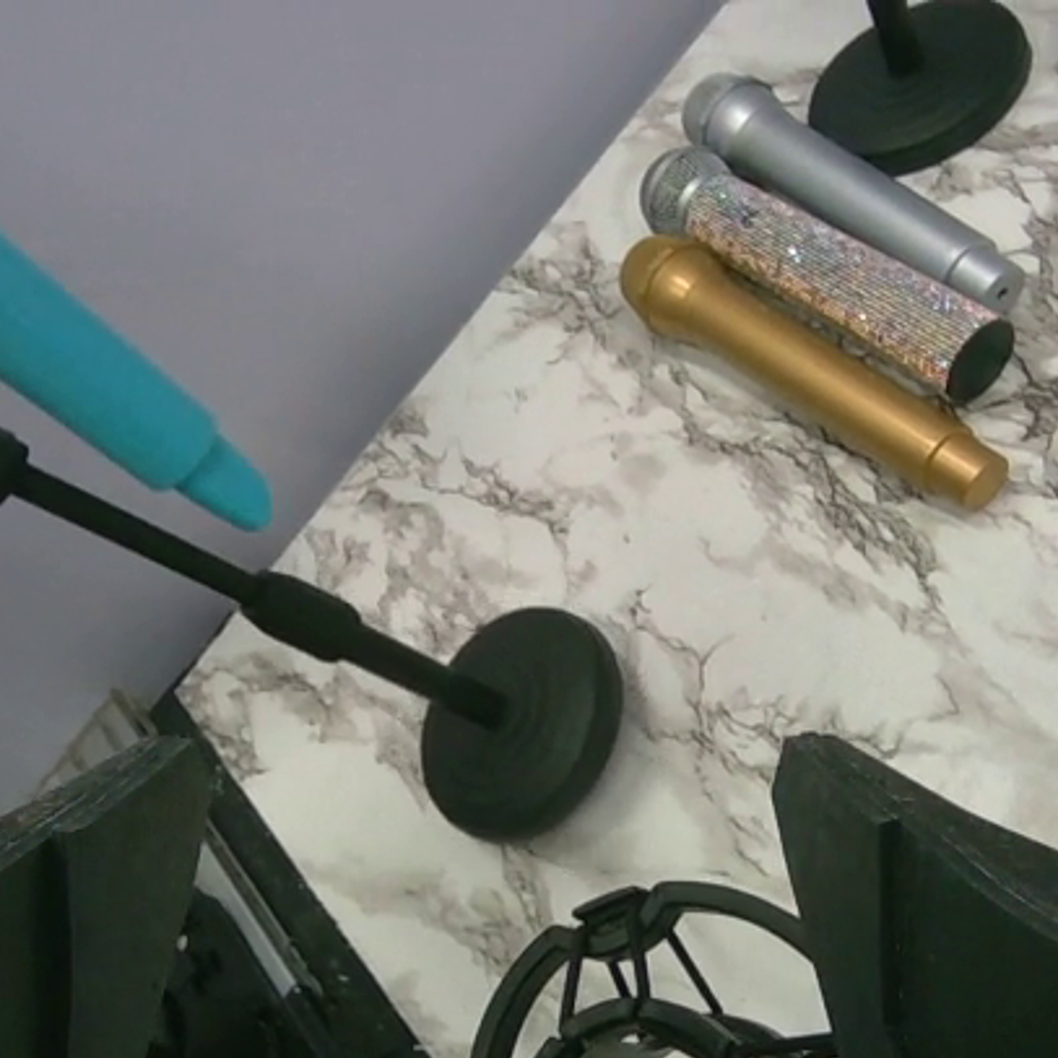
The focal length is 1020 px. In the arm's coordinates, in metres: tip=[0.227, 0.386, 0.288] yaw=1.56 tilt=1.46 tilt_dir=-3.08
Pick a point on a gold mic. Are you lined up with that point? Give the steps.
Gold mic: pixel (674, 284)
Going straight down, the gripper lands at: (922, 1053)
Error right in the picture ≈ -0.032 m
Error up in the picture ≈ 0.351 m
Picture right, in the arm's axes = (cos(yaw), sin(yaw)) = (cos(1.56), sin(1.56)) = (0.011, 1.000)
Picture up, in the arm's axes = (-sin(yaw), cos(yaw)) = (-1.000, 0.011)
Move = error right × picture right + error up × picture up = -0.032 × (0.011, 1.000) + 0.351 × (-1.000, 0.011) = (-0.351, -0.028) m
Goal = tip + move = (0.227, 0.386) + (-0.351, -0.028) = (-0.124, 0.358) m
Length of the move = √((-0.351)² + (-0.028)²) = 0.352 m
Lined up (within 0.02 m)? 0.352 ≥ 0.02, so no
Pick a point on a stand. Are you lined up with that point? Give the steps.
Stand: pixel (526, 703)
Going straight down, the gripper lands at: (922, 1053)
Error right in the picture ≈ -0.130 m
Error up in the picture ≈ 0.153 m
Picture right, in the arm's axes = (cos(yaw), sin(yaw)) = (cos(1.56), sin(1.56)) = (0.011, 1.000)
Picture up, in the arm's axes = (-sin(yaw), cos(yaw)) = (-1.000, 0.011)
Move = error right × picture right + error up × picture up = -0.130 × (0.011, 1.000) + 0.153 × (-1.000, 0.011) = (-0.154, -0.128) m
Goal = tip + move = (0.227, 0.386) + (-0.154, -0.128) = (0.073, 0.258) m
Length of the move = √((-0.154)² + (-0.128)²) = 0.200 m
Lined up (within 0.02 m)? 0.200 ≥ 0.02, so no
